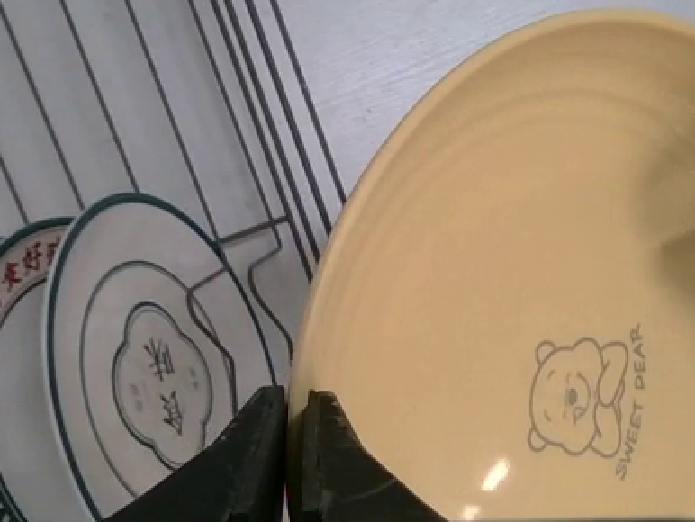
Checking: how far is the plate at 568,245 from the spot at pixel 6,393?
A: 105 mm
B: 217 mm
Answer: B
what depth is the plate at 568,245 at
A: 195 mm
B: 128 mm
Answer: A
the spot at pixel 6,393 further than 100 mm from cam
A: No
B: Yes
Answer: B
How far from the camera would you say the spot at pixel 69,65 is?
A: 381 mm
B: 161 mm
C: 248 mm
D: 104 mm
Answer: A
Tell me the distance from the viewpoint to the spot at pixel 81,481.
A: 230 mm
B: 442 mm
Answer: A
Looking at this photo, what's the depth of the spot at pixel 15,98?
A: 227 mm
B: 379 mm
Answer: B
